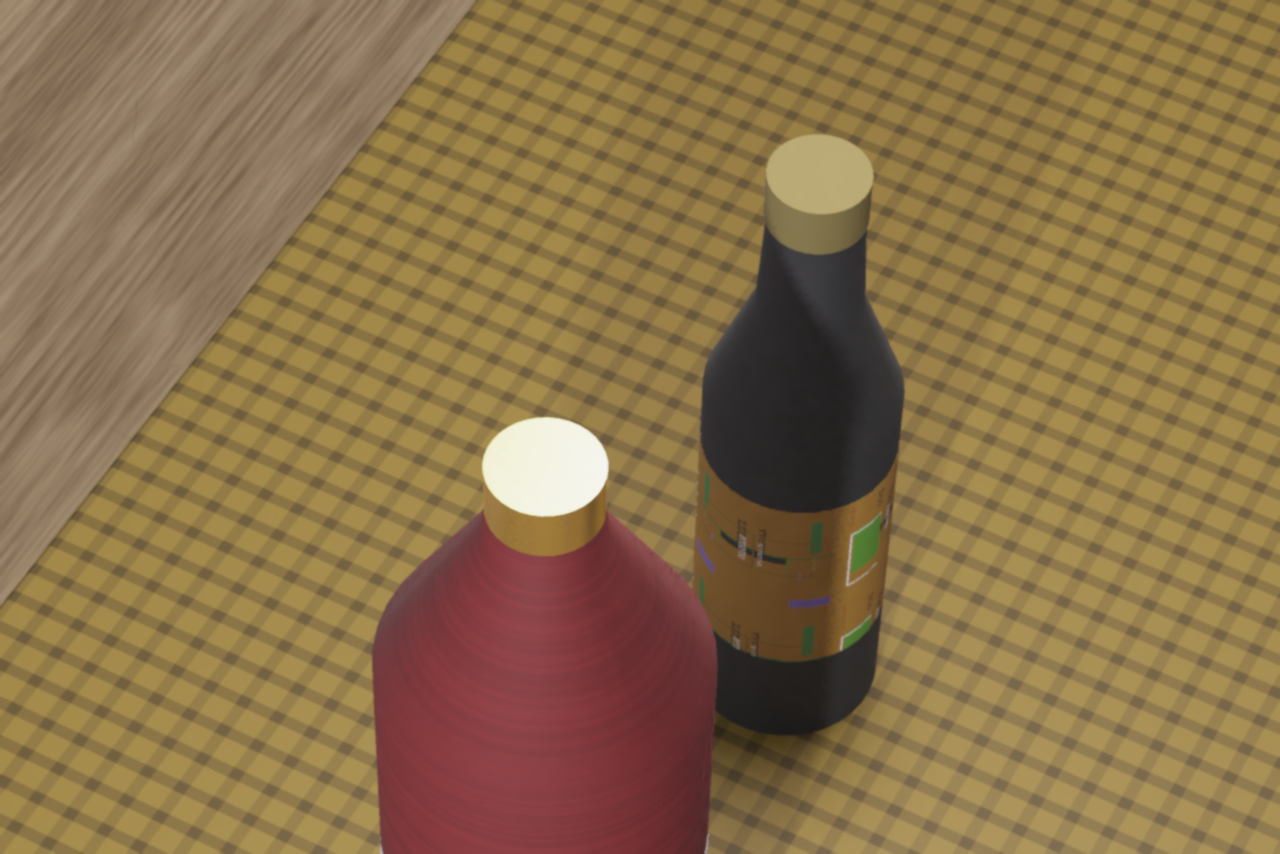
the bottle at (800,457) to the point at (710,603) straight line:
0.09 m
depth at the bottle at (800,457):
1.26 m
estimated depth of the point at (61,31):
2.54 m
